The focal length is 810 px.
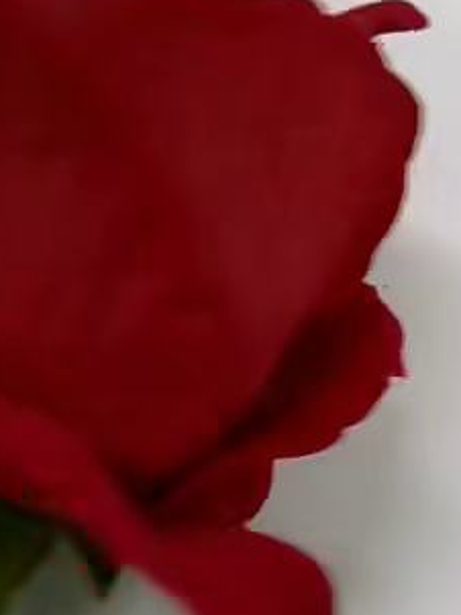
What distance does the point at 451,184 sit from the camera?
0.454 ft

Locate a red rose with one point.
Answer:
[43, 208]

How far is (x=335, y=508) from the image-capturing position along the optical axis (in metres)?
0.121

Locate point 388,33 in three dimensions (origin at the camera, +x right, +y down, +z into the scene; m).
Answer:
(0.027, -0.046, 0.142)

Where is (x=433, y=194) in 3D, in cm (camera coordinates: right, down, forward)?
(3.3, -1.9, 13.8)

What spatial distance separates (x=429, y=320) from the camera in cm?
13.2

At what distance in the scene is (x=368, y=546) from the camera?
120 millimetres

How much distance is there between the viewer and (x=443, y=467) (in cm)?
12.5

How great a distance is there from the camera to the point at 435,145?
140 mm

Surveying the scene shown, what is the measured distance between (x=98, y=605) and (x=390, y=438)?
51mm

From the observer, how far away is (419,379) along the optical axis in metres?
0.129

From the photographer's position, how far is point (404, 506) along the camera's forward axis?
0.123 meters
